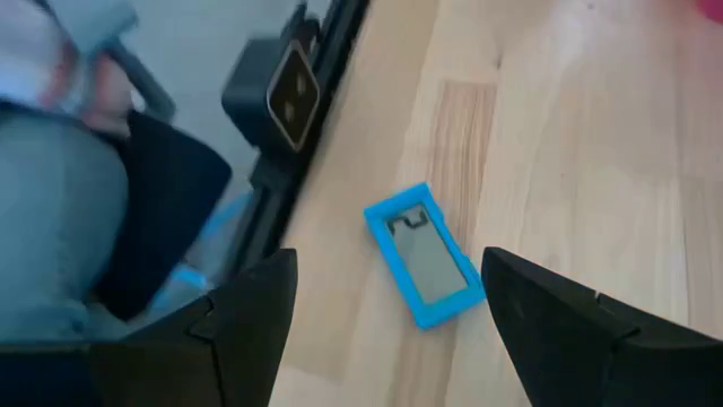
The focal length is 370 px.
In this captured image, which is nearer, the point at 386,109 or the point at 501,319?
the point at 501,319

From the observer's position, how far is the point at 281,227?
0.671 feet

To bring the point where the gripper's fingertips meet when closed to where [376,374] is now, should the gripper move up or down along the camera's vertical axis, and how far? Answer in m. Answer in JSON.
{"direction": "down", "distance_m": 0.060}

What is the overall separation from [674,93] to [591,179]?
74 millimetres

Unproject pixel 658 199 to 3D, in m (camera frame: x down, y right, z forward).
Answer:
(-0.002, 0.147, 0.179)

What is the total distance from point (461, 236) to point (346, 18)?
0.175 metres

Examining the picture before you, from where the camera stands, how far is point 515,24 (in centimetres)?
23.7

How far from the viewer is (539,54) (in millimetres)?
225

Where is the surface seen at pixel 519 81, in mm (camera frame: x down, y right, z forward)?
(-72, 96, 219)

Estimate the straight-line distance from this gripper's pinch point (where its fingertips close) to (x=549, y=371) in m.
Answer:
0.047

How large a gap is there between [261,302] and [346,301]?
11.0 centimetres

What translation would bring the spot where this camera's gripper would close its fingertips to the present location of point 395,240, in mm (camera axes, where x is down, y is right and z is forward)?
(0, 7, 71)

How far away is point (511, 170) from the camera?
19.7 cm

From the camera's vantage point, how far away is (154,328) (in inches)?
2.41

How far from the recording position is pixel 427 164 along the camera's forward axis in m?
0.206

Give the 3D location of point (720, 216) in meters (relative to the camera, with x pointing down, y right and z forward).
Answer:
(0.007, 0.171, 0.172)

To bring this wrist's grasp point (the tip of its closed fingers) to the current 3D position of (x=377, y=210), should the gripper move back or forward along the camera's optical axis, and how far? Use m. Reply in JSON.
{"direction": "forward", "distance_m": 0.072}

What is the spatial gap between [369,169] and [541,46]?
0.134 m

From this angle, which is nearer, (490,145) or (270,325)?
(270,325)

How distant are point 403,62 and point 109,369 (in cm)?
23.5

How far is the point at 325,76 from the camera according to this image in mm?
235

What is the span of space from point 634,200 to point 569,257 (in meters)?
0.045

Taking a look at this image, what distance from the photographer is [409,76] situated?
0.233m

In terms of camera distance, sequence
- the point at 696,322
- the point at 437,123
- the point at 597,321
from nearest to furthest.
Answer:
the point at 597,321, the point at 696,322, the point at 437,123

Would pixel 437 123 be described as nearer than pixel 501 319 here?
No

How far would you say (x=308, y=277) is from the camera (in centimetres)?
19.0

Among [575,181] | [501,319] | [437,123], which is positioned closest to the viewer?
[501,319]
